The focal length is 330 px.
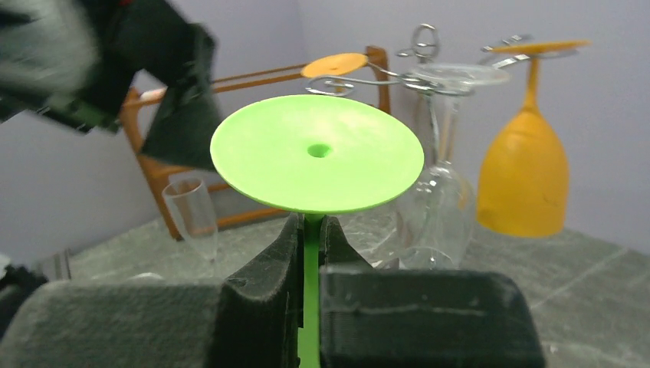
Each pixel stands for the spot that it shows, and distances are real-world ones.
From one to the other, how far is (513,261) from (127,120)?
69.2 centimetres

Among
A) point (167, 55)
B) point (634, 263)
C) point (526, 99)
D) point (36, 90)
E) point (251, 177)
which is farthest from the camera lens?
point (634, 263)

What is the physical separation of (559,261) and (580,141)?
19.2 centimetres

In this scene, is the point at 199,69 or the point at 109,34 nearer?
the point at 109,34

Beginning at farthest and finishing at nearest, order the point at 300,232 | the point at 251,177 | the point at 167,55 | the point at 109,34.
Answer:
the point at 167,55 → the point at 109,34 → the point at 300,232 → the point at 251,177

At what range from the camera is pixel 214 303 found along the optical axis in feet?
0.136

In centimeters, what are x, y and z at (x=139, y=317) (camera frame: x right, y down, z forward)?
(-1.8, 1.3, 3.2)

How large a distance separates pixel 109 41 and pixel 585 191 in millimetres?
654

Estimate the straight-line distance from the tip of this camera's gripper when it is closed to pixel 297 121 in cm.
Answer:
4.8

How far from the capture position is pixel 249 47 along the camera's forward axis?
0.852 meters

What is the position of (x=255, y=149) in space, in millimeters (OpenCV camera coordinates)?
(-25, -11, 111)

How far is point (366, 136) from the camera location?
0.123m

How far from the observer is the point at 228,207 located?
77.3 cm

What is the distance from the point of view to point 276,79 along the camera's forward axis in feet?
1.950

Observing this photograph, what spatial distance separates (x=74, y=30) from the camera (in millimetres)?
169

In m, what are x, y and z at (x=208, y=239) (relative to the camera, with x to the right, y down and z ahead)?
(-0.185, 0.086, 0.500)

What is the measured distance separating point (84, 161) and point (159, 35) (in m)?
0.639

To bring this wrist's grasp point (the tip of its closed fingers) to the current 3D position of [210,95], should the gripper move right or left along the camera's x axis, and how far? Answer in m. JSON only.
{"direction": "left", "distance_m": 0.071}

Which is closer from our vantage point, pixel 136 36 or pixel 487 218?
pixel 136 36

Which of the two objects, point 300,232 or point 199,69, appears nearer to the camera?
point 300,232

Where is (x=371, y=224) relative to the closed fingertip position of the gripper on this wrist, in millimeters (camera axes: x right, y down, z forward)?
(86, 65, 517)

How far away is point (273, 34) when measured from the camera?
88.3cm

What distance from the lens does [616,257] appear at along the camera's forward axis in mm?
507

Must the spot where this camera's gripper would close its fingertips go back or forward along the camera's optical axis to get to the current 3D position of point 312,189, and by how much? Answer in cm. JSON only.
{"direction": "back", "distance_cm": 5.1}

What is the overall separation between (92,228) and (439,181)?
0.784m

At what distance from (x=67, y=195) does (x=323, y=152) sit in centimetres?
79.5

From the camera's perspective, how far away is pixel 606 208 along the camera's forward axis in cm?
52.6
